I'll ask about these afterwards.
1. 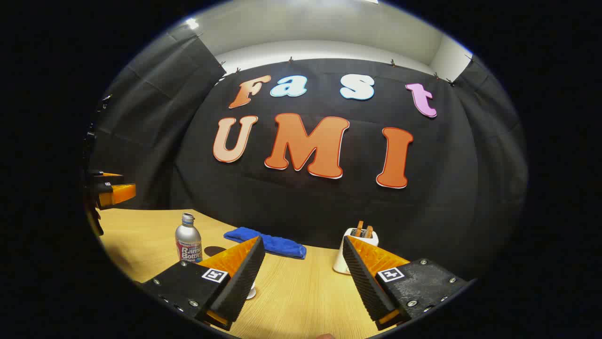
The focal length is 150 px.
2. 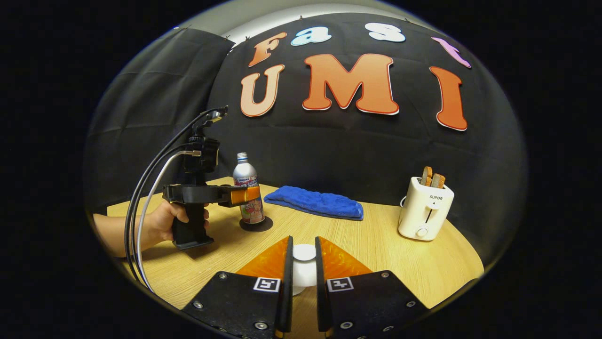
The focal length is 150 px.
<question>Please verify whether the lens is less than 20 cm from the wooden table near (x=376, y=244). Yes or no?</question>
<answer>no</answer>
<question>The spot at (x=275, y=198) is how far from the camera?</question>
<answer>I'd say 54.5 cm.</answer>
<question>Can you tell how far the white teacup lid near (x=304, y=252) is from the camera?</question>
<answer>The white teacup lid near (x=304, y=252) sits about 11.7 cm away.</answer>
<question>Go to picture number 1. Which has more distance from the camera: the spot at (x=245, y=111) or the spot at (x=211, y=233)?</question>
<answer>It's the spot at (x=245, y=111).</answer>
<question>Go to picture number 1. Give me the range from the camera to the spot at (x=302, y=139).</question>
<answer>About 67.6 cm.</answer>
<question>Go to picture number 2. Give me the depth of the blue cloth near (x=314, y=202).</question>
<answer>Looks like 50.0 cm.</answer>
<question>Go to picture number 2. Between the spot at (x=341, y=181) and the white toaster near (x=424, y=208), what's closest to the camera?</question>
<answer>That's the white toaster near (x=424, y=208).</answer>
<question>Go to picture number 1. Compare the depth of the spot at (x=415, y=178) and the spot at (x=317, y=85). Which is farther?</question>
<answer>That's the spot at (x=317, y=85).</answer>
